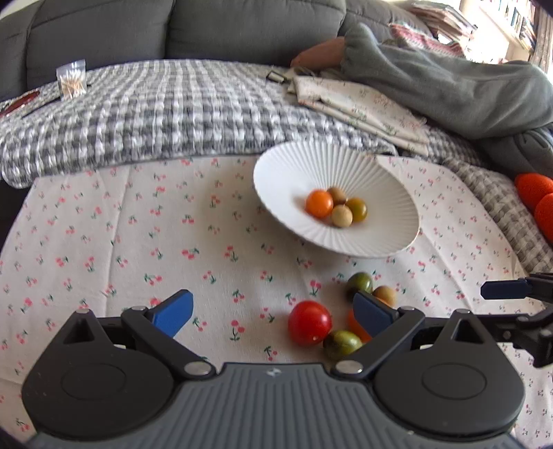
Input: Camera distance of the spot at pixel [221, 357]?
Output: about 190 mm
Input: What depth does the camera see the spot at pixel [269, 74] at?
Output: about 556 mm
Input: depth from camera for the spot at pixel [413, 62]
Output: about 477 mm
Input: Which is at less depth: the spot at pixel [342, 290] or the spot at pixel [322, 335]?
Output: the spot at pixel [322, 335]
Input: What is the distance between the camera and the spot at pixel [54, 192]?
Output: about 273 mm
